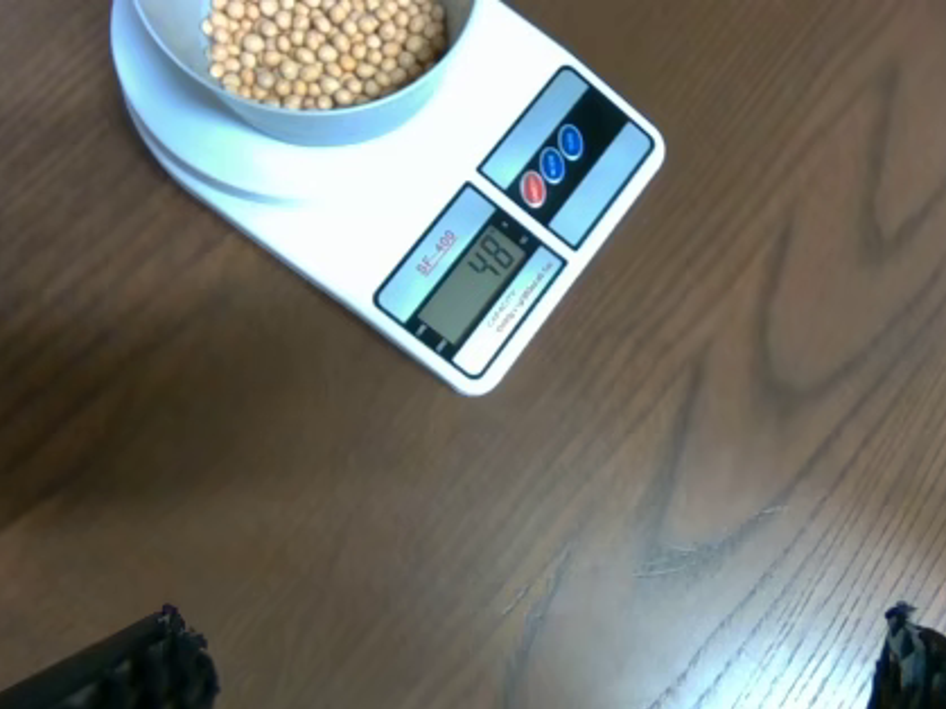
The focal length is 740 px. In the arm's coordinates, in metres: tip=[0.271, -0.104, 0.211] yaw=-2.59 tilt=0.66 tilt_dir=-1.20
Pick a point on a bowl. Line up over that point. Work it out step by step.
Bowl: at (312, 127)
Spot straight below the gripper: (472, 584)
Error right in the picture ≈ -0.064 m
Error up in the picture ≈ 0.160 m
Picture right, in the arm's axes = (cos(yaw), sin(yaw)) = (cos(-2.59), sin(-2.59)) = (-0.852, -0.524)
Picture up, in the arm's axes = (-sin(yaw), cos(yaw)) = (0.524, -0.852)
Move = error right × picture right + error up × picture up = -0.064 × (-0.852, -0.524) + 0.160 × (0.524, -0.852) = (0.138, -0.103) m
New position = tip + move = (0.271, -0.104) + (0.138, -0.103) = (0.409, -0.207) m
Distance to move = √(0.138² + (-0.103)²) = 0.172 m
Lined up before moving (within 0.02 m)? 0.172 ≥ 0.02, so no
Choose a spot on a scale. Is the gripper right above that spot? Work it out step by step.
Scale: at (443, 222)
Spot straight below the gripper: (472, 584)
Error right in the picture ≈ -0.018 m
Error up in the picture ≈ 0.150 m
Picture right, in the arm's axes = (cos(yaw), sin(yaw)) = (cos(-2.59), sin(-2.59)) = (-0.852, -0.524)
Picture up, in the arm's axes = (-sin(yaw), cos(yaw)) = (0.524, -0.852)
Move = error right × picture right + error up × picture up = -0.018 × (-0.852, -0.524) + 0.150 × (0.524, -0.852) = (0.094, -0.118) m
New position = tip + move = (0.271, -0.104) + (0.094, -0.118) = (0.365, -0.222) m
Distance to move = √(0.094² + (-0.118)²) = 0.151 m
Lined up (within 0.02 m)? 0.151 ≥ 0.02, so no
